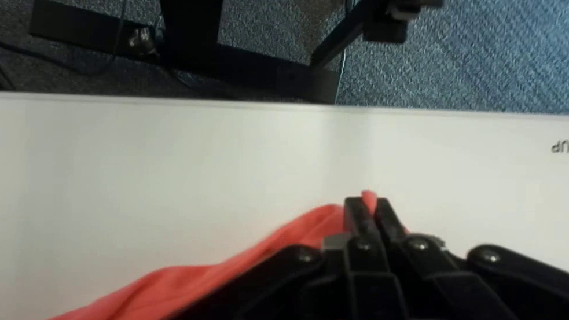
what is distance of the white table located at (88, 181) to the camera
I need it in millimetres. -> 185
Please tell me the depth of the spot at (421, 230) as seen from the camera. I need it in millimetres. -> 211
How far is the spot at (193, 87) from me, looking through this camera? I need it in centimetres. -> 93.3
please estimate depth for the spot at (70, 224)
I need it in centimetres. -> 18.3
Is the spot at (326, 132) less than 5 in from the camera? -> No
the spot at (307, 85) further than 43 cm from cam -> Yes
